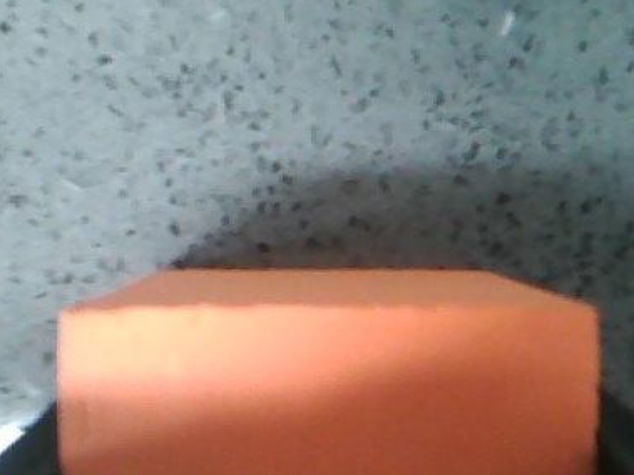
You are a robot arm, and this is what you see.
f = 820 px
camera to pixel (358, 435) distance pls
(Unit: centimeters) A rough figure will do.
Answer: Looks like 9 centimeters.
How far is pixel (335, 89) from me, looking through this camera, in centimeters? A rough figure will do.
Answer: Somewhere near 15 centimeters.
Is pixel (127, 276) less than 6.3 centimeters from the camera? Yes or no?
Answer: No
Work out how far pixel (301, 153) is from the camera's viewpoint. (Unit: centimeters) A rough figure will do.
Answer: The camera is 15 centimeters from pixel (301, 153).
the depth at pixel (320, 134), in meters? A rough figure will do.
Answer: Roughly 0.15 meters.
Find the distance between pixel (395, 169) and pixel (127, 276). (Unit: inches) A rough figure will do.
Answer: ~2 inches
